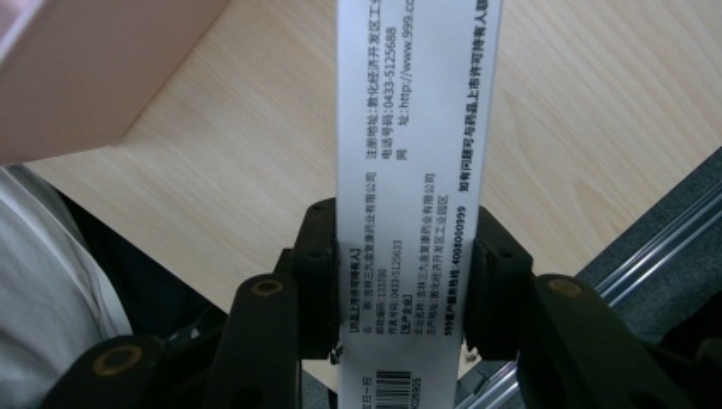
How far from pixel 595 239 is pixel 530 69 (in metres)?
0.138

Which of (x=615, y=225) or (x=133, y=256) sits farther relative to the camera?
(x=133, y=256)

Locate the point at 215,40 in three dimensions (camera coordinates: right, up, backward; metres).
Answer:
(-0.093, 0.105, -0.237)

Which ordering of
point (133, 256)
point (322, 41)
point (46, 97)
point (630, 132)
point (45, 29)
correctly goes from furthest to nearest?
point (133, 256)
point (630, 132)
point (322, 41)
point (46, 97)
point (45, 29)

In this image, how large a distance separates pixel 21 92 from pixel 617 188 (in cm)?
34.4

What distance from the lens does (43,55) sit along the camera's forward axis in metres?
0.132

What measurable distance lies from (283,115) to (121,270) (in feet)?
0.726

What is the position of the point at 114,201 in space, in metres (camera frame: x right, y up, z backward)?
(-0.175, 0.001, -0.262)

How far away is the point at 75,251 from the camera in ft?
1.026

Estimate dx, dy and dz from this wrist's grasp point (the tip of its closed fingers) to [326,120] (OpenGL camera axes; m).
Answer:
(-0.032, 0.064, -0.140)

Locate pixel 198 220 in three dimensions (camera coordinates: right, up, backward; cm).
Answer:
(-11.7, -1.2, -26.7)

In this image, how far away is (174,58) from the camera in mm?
225

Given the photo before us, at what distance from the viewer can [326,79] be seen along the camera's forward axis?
0.246m

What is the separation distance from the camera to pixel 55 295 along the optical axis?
0.297 meters

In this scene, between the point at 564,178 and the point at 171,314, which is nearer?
the point at 564,178

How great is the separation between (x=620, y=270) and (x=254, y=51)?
1.231 metres

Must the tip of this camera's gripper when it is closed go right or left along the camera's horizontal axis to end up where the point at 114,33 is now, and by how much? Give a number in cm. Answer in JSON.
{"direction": "left", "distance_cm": 11.3}

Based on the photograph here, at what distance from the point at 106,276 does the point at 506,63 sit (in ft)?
1.204

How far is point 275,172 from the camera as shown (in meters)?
0.261

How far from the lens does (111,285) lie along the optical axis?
0.328 metres

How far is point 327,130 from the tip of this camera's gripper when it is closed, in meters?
0.156

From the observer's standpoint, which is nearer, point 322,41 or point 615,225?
point 322,41

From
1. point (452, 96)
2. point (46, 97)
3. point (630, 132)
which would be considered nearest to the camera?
point (452, 96)

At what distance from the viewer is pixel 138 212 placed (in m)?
0.264

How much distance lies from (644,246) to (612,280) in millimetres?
132

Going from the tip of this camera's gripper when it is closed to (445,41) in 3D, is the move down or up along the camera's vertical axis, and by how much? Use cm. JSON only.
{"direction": "up", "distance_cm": 3.3}

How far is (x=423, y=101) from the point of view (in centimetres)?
6.1
